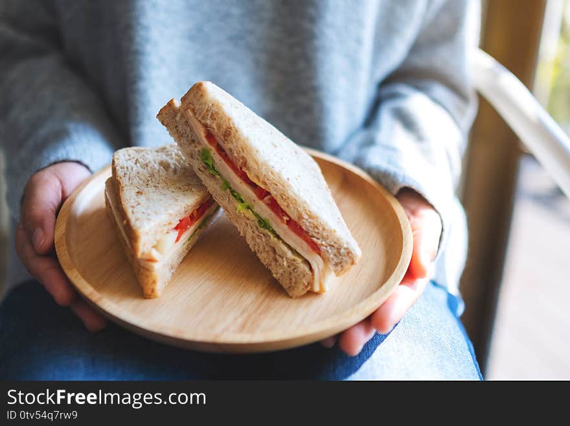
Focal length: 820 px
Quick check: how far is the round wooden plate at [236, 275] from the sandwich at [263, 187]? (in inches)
Between the round wooden plate at [236, 275] and the sandwich at [263, 187], the distance is 2.4 in.
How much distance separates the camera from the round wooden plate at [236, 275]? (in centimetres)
The distance between the lens and the round wooden plate at [236, 275] is 53.5 cm.
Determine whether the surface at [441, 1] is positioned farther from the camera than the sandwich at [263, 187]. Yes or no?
yes
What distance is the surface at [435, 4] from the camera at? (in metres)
From the viewpoint of this photo, the surface at [435, 4] is 0.680 m away.
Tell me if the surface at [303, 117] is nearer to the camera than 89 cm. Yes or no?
yes
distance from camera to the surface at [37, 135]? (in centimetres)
From the viewpoint of this photo, the surface at [37, 135] is 62.1 cm away.
